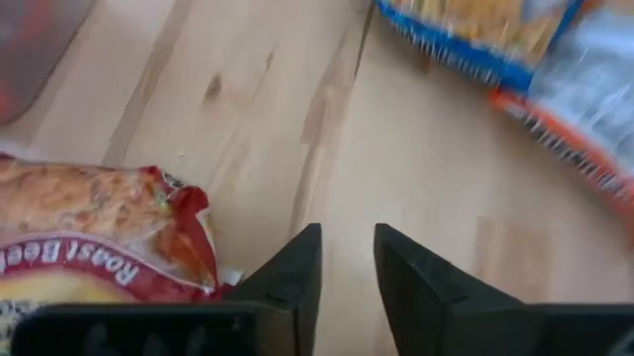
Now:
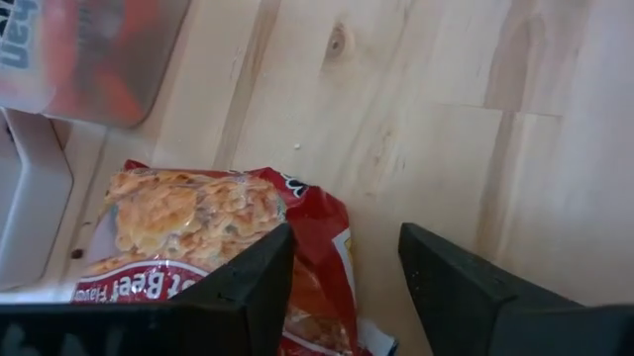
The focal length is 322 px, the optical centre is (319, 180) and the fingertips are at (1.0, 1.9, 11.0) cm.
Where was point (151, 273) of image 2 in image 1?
[46, 243]
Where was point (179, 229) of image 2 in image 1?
[74, 209]
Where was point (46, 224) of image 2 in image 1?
out of view
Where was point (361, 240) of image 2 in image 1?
[223, 217]
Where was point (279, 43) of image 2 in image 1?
[169, 79]
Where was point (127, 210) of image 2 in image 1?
[12, 193]
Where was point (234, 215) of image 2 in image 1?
[126, 199]
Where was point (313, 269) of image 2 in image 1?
[187, 235]
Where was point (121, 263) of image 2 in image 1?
[11, 235]
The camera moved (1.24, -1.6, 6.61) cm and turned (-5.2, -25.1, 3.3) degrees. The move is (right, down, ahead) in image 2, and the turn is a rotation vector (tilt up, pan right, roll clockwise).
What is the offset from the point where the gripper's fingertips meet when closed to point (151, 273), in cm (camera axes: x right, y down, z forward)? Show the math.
Match in image 1: (46, 243)
Lens distortion: small
Without the rotation = (46, 243) rotated by (5.2, 25.1, -3.3) degrees = (236, 212)
Parallax in x = 236 − 151 = 85 px
Pixels from centre = 236 − 319 = -83 px
Depth = (focal length × move right − pixels from centre × move ahead) / parallax = (322 × 1.24 − (-83) × 6.61) / 85 = (399.28 − (-548.63)) / 85 = 947.91 / 85 = 11.2 cm
Right of the camera = (x − centre x) × depth / focal length = (151 − 319) × 11.2 / 322 = -5.8 cm
Down from the camera = (y − centre y) × depth / focal length = (273 − 180) × 11.2 / 322 = 3.2 cm
From the fingertips = (right, down, depth) − fingertips = (-5.8, 3.2, 11.2) − (1.0, 1.9, 11.0) = (-6.8, 1.3, 0.2) cm
If I closed now, would that point be between the fingertips? no
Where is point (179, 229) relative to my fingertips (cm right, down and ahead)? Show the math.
Match in image 1: (74, 209)
Lens distortion: small
Without the rotation = (74, 209) rotated by (5.2, 25.1, -3.3) degrees = (251, 184)
Parallax in x = 251 − 179 = 72 px
Pixels from centre = 251 − 319 = -68 px
Depth = (focal length × move right − pixels from centre × move ahead) / parallax = (322 × 1.24 − (-68) × 6.61) / 72 = (399.28 − (-449.48)) / 72 = 848.76 / 72 = 11.8 cm
Right of the camera = (x − centre x) × depth / focal length = (179 − 319) × 11.8 / 322 = -5.1 cm
Down from the camera = (y − centre y) × depth / focal length = (229 − 180) × 11.8 / 322 = 1.8 cm
From the fingertips = (right, down, depth) − fingertips = (-5.1, 1.8, 11.8) − (1.0, 1.9, 11.0) = (-6.1, -0.1, 0.8) cm
If I closed now, would that point be between the fingertips? no
